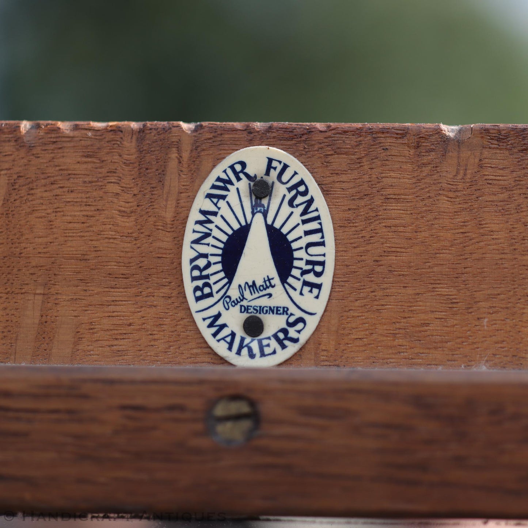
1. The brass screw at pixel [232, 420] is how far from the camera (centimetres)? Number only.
12.6
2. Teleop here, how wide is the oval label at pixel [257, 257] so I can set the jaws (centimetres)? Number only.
3.0
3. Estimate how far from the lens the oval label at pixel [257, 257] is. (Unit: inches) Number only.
7.1
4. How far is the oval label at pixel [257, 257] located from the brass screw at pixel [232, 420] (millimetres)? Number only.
59
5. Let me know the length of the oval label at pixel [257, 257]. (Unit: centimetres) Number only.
4.2
